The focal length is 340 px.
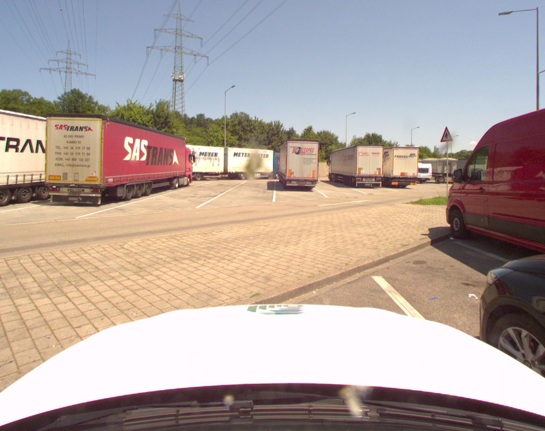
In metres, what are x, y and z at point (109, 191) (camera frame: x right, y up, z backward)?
(-8.50, 1.28, -17.93)

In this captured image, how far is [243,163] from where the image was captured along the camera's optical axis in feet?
145

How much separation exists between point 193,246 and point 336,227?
395 cm

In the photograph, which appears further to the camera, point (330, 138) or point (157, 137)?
point (330, 138)

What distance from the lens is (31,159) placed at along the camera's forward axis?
1595 centimetres

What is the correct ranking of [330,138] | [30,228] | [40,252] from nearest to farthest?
[40,252]
[30,228]
[330,138]

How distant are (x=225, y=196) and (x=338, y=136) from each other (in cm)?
5517

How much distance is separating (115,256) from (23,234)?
4.81 metres

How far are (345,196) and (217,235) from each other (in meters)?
16.8

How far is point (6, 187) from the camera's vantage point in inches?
577

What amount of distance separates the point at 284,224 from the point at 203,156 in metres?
32.2

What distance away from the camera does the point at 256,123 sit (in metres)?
57.0

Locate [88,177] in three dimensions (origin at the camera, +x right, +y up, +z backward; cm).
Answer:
(-810, 168, -1501)

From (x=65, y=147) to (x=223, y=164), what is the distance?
1122 inches

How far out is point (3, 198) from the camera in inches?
580

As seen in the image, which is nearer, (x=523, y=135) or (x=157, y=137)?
(x=523, y=135)

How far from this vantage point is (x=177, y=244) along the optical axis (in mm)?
6842

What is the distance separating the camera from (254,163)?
45523mm

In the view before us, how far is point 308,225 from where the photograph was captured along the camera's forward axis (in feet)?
30.6

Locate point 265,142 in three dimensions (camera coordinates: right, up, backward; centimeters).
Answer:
(-122, 1238, -5787)

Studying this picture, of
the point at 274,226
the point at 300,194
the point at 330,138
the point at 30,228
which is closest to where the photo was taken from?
the point at 274,226

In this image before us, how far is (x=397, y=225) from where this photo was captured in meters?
9.38

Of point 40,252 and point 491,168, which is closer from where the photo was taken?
point 40,252
